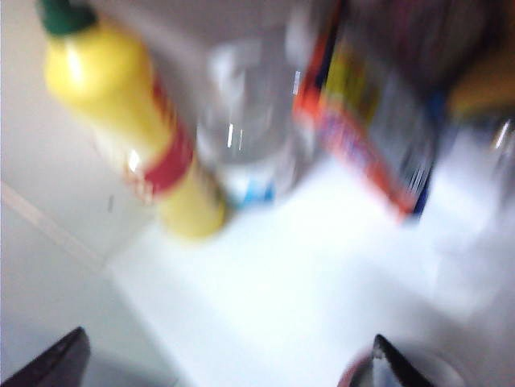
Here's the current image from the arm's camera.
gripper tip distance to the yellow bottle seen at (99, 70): 6.9 inches
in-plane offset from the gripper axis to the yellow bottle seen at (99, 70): 3.4 inches left, 1.2 inches up
